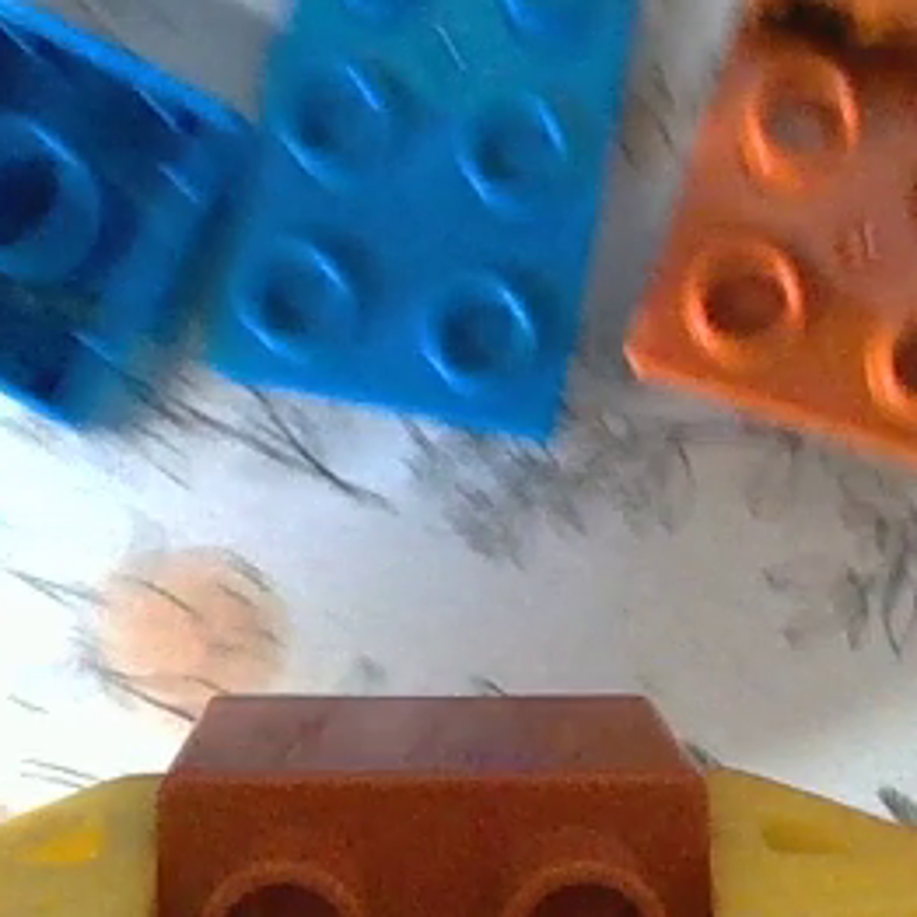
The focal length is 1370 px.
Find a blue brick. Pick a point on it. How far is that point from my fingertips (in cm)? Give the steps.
Where the fingertips would meet: pixel (426, 848), depth ≈ 9.3 cm
Blue brick: pixel (442, 110), depth ≈ 12.0 cm
Ahead = object depth - fingertip depth = 12.0 - 9.3 = 2.7 cm
Right of the fingertips ≈ 0.2 cm
Down from the fingertips ≈ -5.5 cm
Straight-line distance = √(ahead² + right² + down²) = √(2.7² + 0.2² + (-5.5)²) = 6.1 cm
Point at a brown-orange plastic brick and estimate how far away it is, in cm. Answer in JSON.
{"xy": [435, 908], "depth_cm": 7.7}
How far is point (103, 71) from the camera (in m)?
0.125
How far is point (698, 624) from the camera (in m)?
0.133
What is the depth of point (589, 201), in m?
0.119
